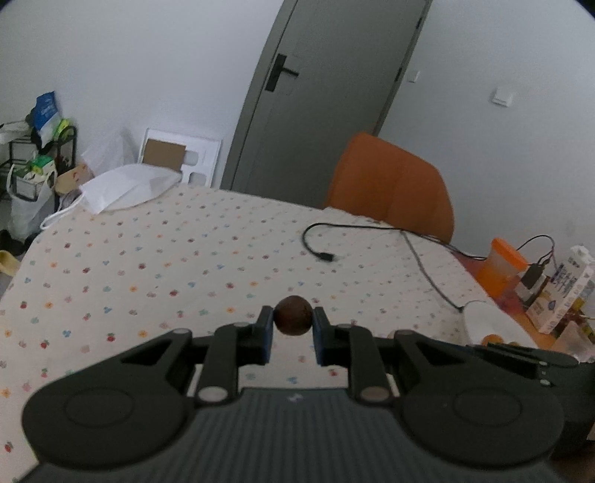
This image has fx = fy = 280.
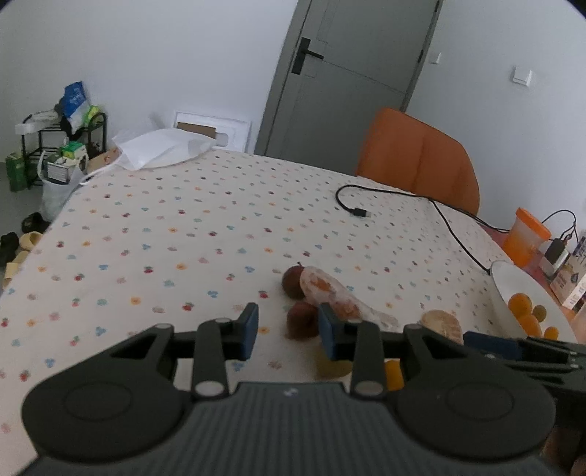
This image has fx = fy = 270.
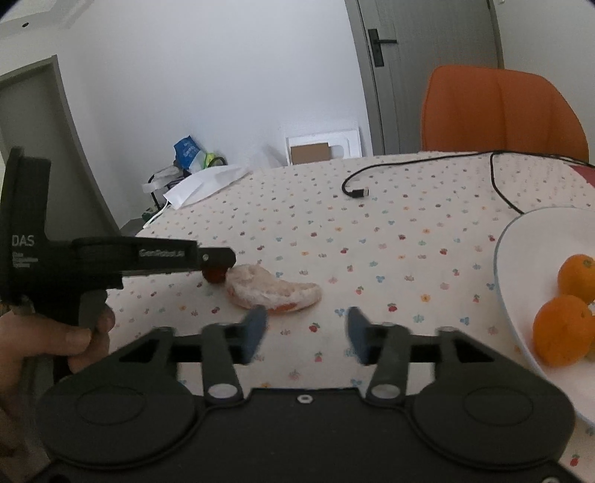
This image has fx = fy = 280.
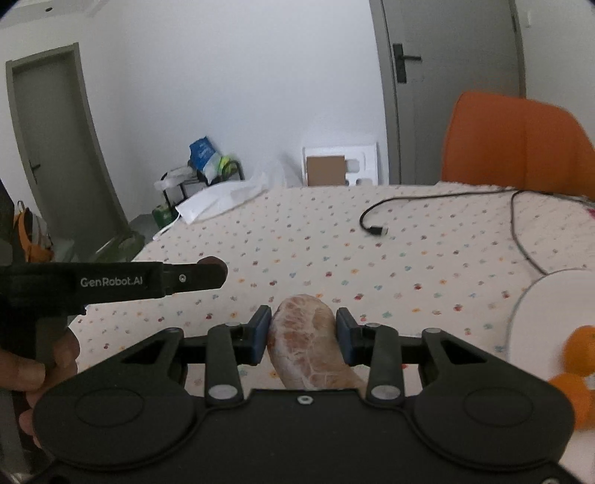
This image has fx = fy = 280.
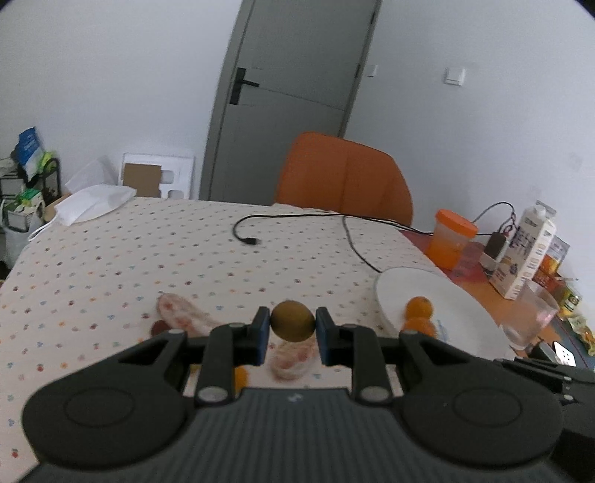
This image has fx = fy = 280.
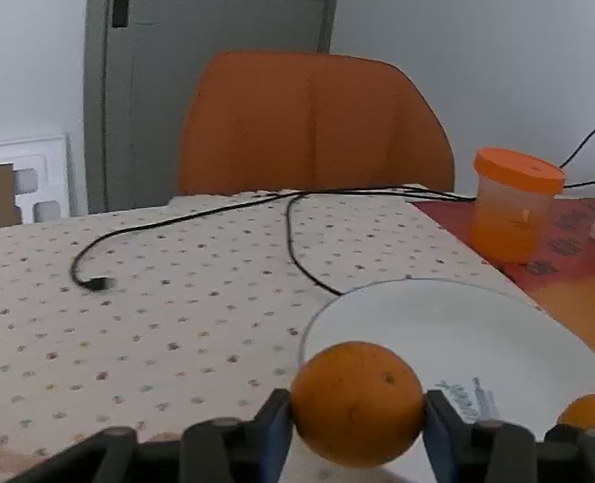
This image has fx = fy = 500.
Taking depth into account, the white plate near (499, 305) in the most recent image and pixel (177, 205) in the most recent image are 0.360 meters apart.
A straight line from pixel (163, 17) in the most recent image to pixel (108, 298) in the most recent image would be 1.392 meters long.
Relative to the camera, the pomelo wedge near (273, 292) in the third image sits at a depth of 0.198 meters.
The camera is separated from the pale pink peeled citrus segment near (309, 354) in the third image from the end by 0.102 meters.
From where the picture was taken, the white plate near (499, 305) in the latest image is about 0.347 meters away.
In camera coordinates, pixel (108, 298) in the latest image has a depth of 0.372 meters.
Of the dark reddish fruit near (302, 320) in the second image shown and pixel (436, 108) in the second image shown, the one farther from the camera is pixel (436, 108) in the second image shown.
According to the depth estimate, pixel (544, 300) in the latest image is 0.433 meters from the camera.
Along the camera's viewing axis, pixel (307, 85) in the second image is 1.385 meters out.
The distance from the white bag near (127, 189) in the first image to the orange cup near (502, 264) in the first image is 0.650 meters.
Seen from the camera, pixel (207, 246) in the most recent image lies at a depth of 0.467 meters.
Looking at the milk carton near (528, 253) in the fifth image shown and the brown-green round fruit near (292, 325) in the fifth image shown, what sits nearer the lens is the brown-green round fruit.
